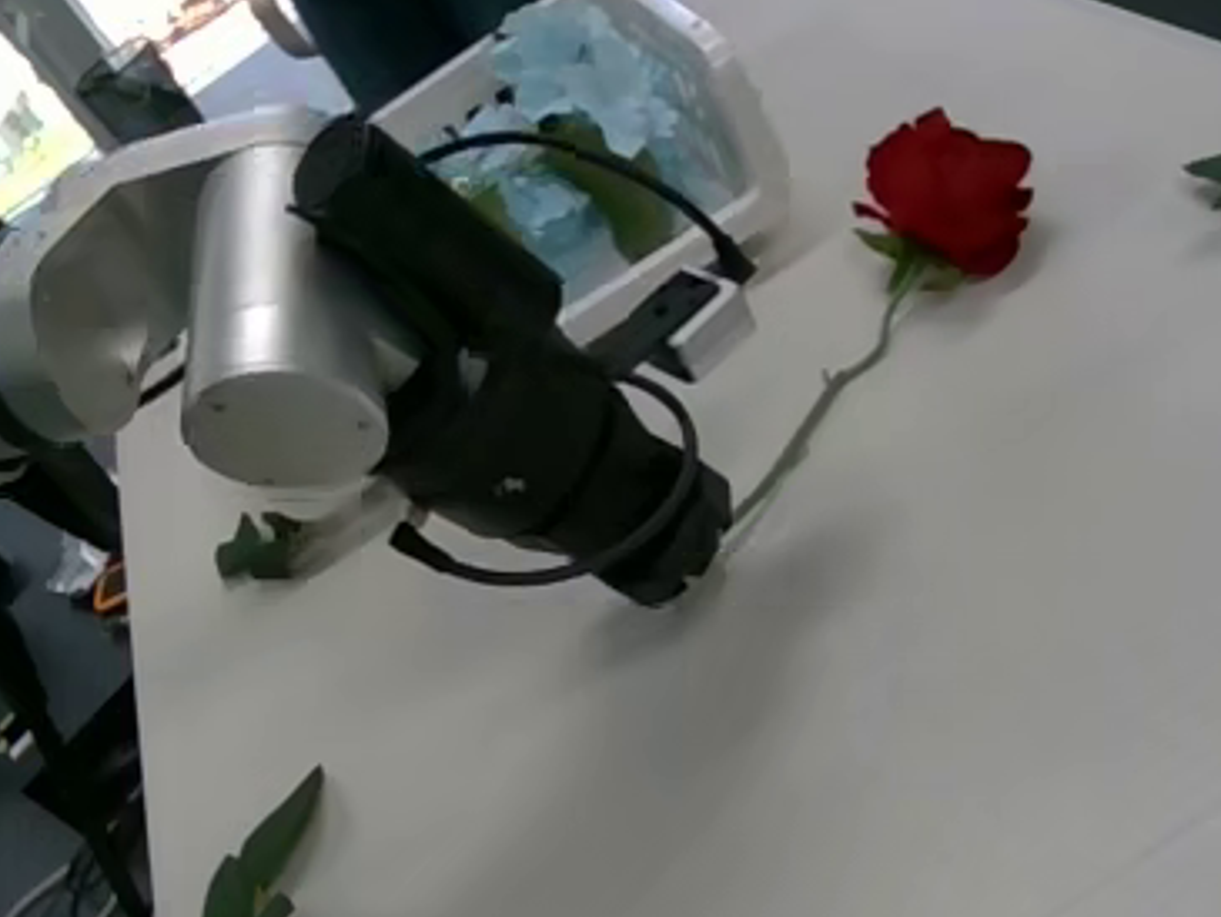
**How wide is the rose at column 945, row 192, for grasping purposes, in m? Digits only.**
0.063

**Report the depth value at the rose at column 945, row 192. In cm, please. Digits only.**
67.0

